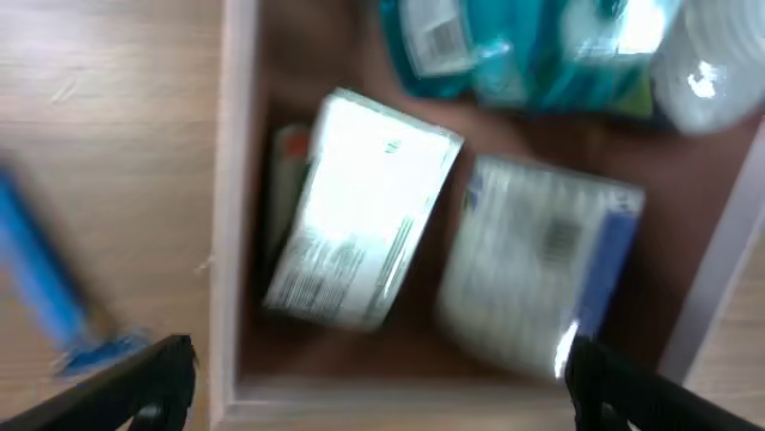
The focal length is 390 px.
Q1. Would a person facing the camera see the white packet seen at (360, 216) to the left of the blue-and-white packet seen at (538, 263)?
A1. no

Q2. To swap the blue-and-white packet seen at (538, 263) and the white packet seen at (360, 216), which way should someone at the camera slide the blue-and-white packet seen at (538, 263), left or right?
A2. left

